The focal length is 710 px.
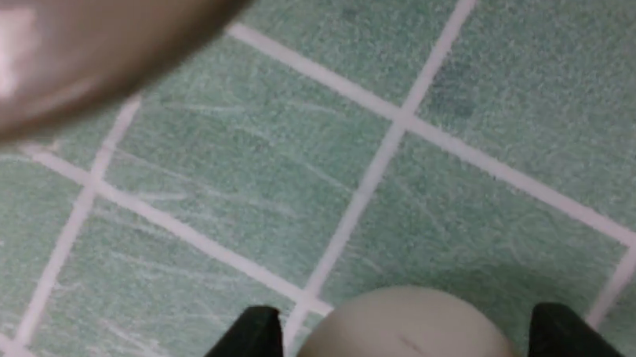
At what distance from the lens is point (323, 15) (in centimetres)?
13.2

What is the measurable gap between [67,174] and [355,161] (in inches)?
2.30

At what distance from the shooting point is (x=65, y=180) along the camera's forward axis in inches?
5.82

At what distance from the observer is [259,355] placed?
102 mm

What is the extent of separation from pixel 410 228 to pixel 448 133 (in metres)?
0.019

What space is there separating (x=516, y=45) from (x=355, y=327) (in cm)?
5.7

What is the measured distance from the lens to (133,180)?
145 mm

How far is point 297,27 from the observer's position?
0.437 ft

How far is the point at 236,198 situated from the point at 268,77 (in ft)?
0.081

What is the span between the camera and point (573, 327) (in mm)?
102

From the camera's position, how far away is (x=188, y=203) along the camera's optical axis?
0.471 ft

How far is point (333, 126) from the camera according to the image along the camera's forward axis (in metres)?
0.135

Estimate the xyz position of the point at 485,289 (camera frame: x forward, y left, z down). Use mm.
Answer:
(131, -31, 21)

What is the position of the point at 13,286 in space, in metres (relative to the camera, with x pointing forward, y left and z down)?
(0.154, 0.063, 0.022)

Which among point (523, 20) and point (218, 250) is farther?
point (218, 250)

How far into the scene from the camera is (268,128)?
0.138 m

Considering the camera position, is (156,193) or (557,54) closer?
(557,54)

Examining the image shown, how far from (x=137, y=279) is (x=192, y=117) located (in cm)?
3.5

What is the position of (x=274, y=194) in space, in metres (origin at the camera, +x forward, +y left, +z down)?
(0.139, 0.008, 0.003)

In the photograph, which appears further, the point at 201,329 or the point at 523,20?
the point at 201,329
